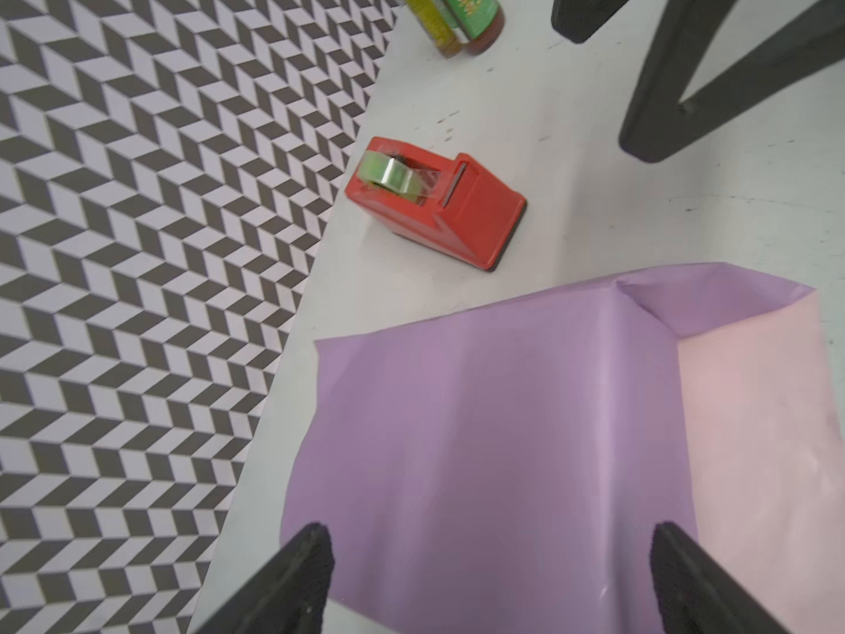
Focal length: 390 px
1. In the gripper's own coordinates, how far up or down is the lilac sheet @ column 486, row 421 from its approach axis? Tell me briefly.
It's 0.029 m down.
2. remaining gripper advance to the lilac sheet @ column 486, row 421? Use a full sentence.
The forward offset of the lilac sheet @ column 486, row 421 from the gripper's fingertips along the gripper's pointing direction is 0.066 m.
